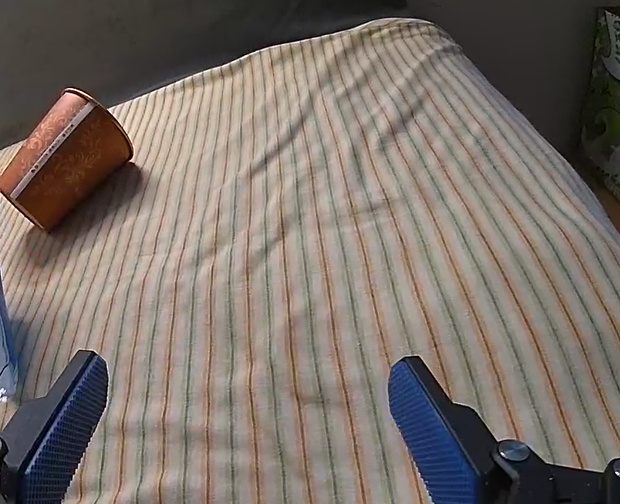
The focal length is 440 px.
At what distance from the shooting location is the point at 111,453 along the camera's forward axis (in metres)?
0.149

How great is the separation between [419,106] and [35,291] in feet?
0.875

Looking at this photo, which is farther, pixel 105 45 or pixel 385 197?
pixel 105 45

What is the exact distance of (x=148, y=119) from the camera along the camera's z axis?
336mm

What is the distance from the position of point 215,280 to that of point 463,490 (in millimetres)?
155

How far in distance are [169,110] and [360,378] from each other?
0.279 meters

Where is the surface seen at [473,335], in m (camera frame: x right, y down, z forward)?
(0.063, 0.031, 0.157)

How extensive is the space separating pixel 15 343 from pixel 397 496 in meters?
0.204

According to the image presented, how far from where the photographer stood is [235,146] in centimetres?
28.2

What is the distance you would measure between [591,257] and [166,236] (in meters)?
0.215

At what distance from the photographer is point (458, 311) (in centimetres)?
16.6

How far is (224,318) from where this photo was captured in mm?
189

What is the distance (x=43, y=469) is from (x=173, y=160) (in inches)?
9.84

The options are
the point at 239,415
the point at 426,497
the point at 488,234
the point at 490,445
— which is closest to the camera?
the point at 490,445

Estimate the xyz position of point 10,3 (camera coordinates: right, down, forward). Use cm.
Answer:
(-30.3, -26.5, 32.4)

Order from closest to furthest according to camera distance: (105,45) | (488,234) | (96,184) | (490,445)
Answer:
(490,445)
(488,234)
(96,184)
(105,45)

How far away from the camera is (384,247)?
199 millimetres

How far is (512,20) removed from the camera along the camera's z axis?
423 millimetres

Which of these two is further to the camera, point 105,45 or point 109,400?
point 105,45

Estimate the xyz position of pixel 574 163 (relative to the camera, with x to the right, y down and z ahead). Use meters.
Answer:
(0.403, -0.127, 0.564)

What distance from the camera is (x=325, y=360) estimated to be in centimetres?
16.7

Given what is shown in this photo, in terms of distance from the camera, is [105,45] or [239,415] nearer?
[239,415]

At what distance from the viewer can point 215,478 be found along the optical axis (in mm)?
139
